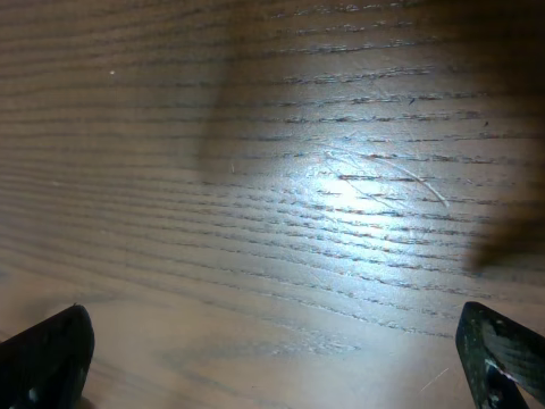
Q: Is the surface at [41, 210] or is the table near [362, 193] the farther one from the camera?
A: the surface at [41, 210]
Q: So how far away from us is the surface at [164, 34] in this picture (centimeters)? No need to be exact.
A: 9 centimeters
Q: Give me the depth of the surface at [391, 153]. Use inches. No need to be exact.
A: 4 inches
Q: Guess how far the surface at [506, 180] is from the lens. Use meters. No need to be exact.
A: 0.09 meters
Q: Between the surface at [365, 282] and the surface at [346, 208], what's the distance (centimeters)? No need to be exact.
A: 3 centimeters
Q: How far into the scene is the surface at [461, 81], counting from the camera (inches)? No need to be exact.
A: 3 inches
